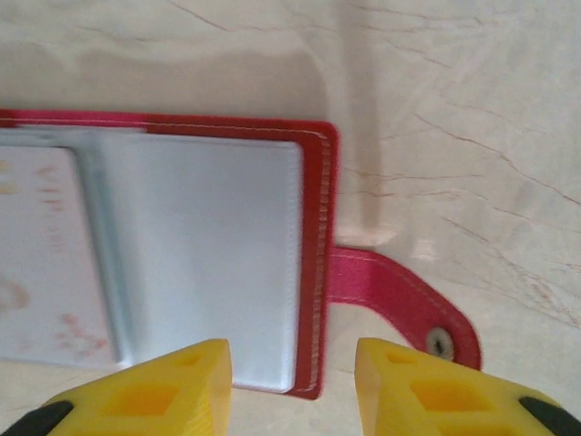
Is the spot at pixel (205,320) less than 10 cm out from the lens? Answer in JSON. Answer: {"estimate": false}
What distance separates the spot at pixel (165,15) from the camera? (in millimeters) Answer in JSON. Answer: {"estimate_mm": 106}
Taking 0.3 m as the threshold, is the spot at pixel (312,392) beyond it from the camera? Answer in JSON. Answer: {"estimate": false}
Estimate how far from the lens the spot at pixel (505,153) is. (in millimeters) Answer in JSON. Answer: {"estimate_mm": 111}
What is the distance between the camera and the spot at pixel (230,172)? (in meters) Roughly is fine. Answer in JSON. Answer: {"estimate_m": 0.12}
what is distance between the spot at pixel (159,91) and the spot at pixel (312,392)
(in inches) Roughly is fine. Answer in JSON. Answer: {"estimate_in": 5}
